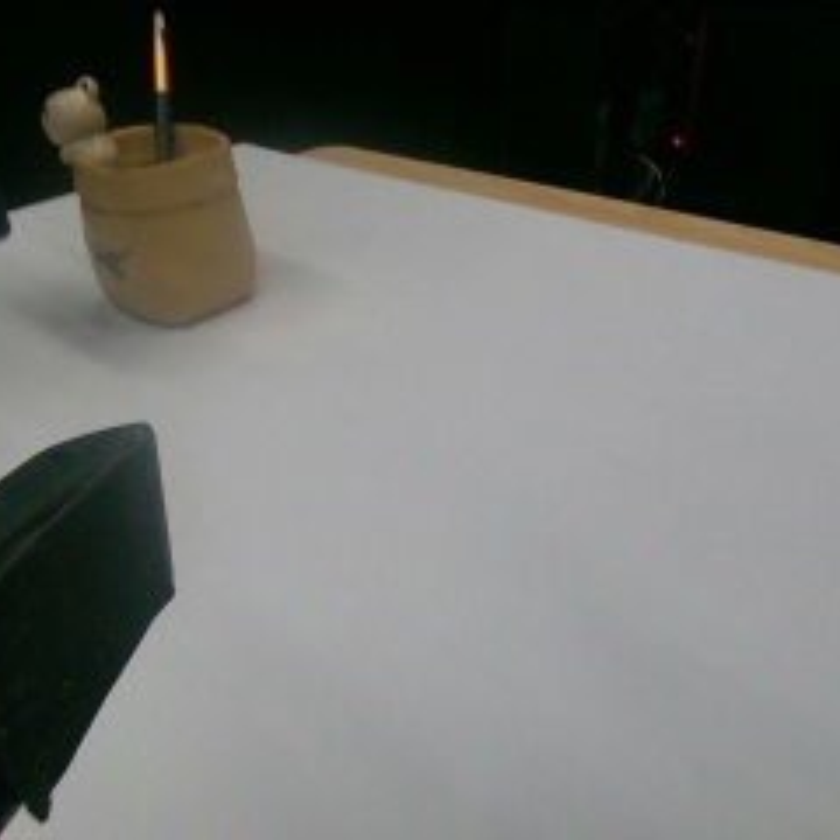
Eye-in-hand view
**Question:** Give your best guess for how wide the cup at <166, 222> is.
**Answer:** 73 millimeters

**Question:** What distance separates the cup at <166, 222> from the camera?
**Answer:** 337 millimeters

